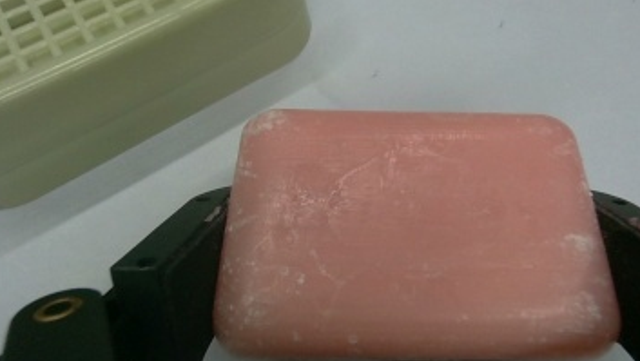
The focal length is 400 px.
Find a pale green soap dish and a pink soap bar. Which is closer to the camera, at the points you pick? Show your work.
Pale green soap dish: pixel (120, 44), depth ≈ 9.8 cm
Pink soap bar: pixel (414, 251), depth ≈ 7.2 cm
Compare the depths: 7.2 < 9.8
Closer to the camera: pink soap bar
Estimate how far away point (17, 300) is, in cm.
10.5
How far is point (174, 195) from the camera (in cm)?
11.6
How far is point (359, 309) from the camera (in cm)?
6.8
